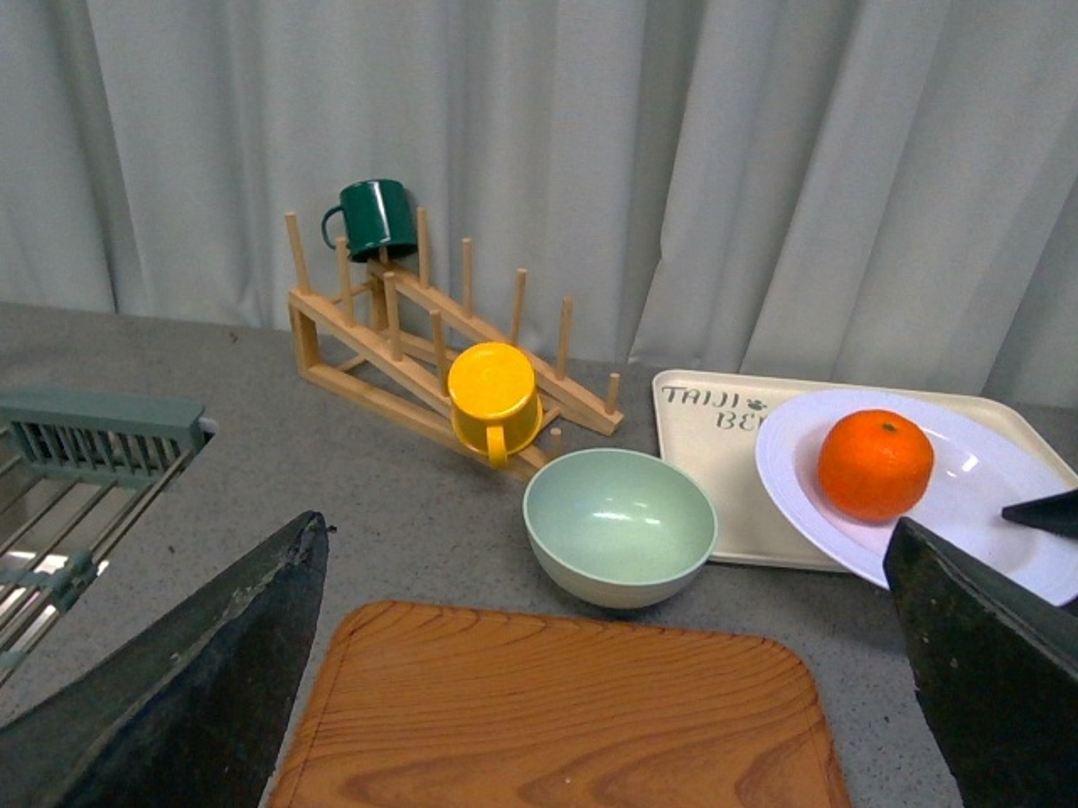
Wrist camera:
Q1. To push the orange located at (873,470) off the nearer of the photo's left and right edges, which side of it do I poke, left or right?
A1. Left

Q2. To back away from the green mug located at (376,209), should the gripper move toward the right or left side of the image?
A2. Right

